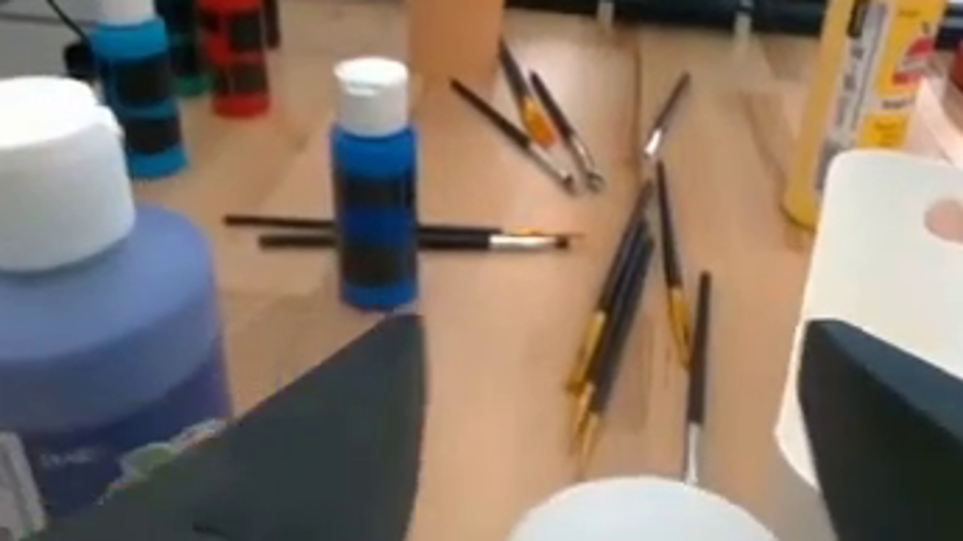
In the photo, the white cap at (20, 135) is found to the left of the gripper.
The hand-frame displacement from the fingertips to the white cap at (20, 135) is 3.6 inches to the left, 1.0 inches up and 1.6 inches forward.
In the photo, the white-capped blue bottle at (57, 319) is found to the left of the gripper.
